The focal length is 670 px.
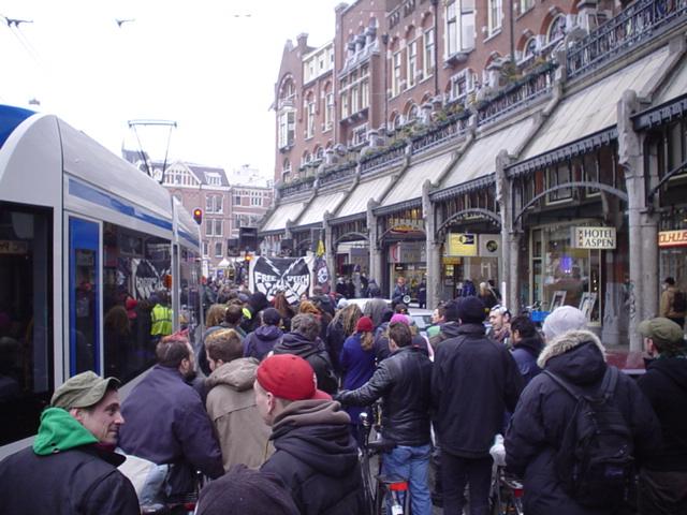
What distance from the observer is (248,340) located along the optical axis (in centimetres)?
739

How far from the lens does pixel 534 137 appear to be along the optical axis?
55.1 ft

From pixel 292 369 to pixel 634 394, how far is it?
2042mm

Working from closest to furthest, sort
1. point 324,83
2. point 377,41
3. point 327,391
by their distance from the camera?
point 327,391 → point 377,41 → point 324,83

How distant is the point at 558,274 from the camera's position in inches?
837

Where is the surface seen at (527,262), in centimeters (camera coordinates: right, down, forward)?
(636, 17, 2308)

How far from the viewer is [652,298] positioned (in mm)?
12016

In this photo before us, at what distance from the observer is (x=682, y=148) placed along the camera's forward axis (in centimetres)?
1191

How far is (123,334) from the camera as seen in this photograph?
7.16 m

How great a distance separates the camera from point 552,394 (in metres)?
3.64

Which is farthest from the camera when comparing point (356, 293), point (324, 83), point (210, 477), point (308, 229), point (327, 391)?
point (324, 83)

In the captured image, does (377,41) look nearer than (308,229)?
No

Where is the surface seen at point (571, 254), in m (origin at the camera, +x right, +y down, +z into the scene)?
(7.02, -0.08, 20.55)

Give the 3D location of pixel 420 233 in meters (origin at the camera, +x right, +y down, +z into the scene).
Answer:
(3.42, -1.08, 29.78)

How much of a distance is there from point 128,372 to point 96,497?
5112mm

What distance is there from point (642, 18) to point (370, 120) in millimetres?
31836

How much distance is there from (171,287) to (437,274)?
42.2ft

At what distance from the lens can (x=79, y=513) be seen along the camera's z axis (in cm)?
246

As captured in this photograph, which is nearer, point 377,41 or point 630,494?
point 630,494

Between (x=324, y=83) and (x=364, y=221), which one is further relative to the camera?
(x=324, y=83)

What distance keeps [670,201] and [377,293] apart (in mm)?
8799

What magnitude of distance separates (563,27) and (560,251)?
11216 mm

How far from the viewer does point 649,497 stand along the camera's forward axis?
4.20m
